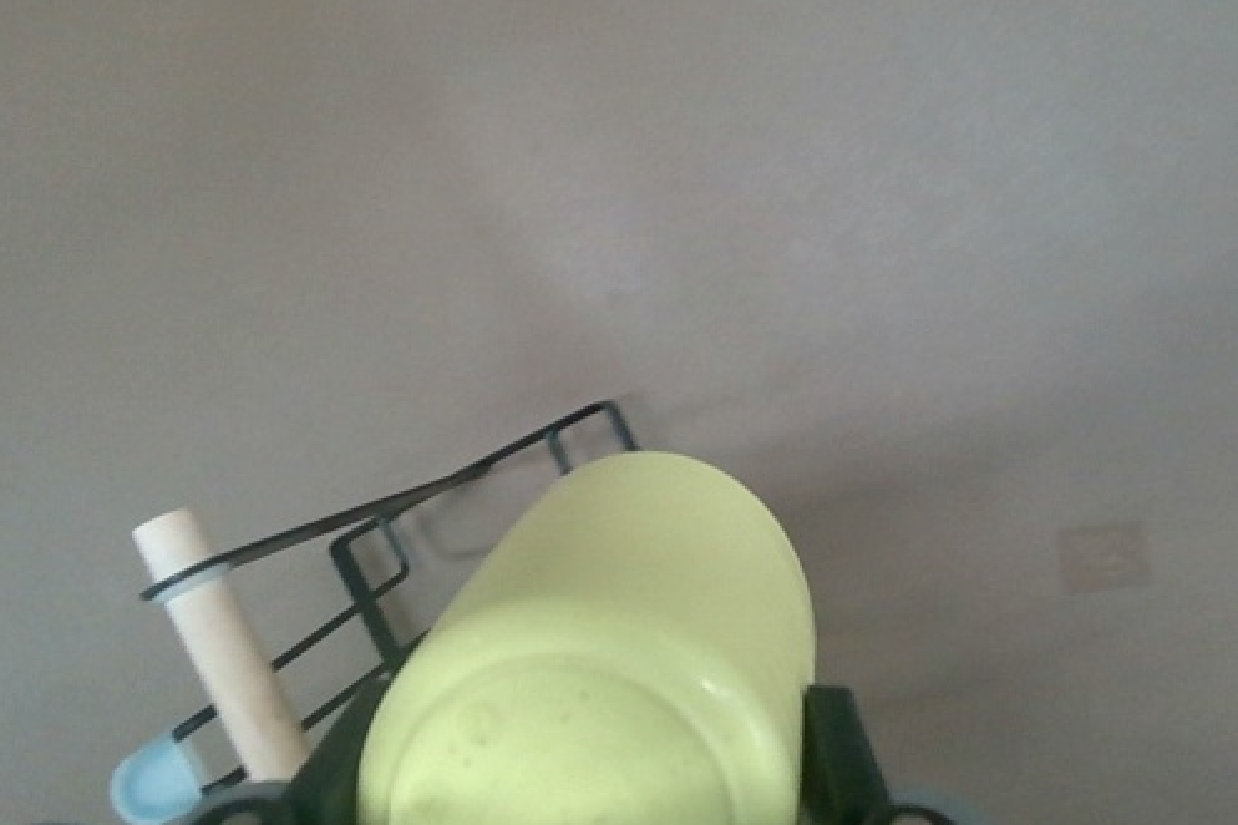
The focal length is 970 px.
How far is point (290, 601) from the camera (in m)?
0.401
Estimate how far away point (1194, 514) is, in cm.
33.7
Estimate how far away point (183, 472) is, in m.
0.407
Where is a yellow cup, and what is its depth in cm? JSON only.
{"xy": [584, 748], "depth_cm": 12.0}
